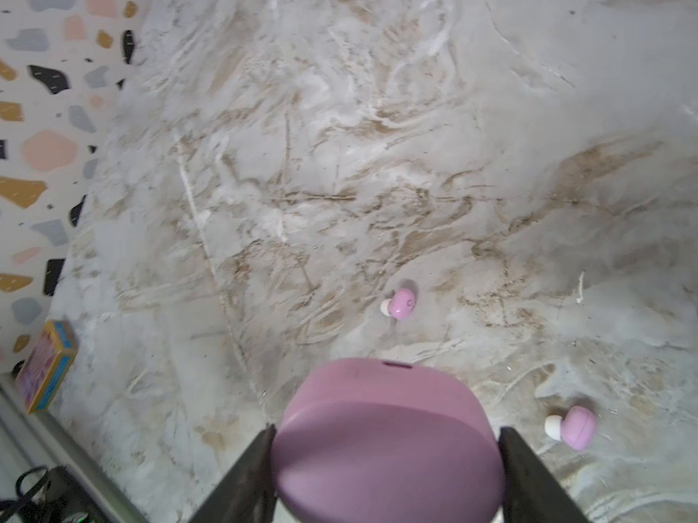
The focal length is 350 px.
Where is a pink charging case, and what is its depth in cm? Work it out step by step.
Location: (386, 460)
Opposite edges: (274, 438), (503, 471)
Size in the image = √((503 − 274)² + (471 − 438)²) = 231 px
True size ≈ 5.6 cm
Depth = focal length × true size ÷ size in the image = 350 × 5.6 ÷ 231 = 8.5 cm
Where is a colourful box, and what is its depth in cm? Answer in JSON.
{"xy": [56, 348], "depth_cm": 42.1}
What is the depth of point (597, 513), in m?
0.193
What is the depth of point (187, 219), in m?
0.387
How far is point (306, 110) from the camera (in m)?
0.338
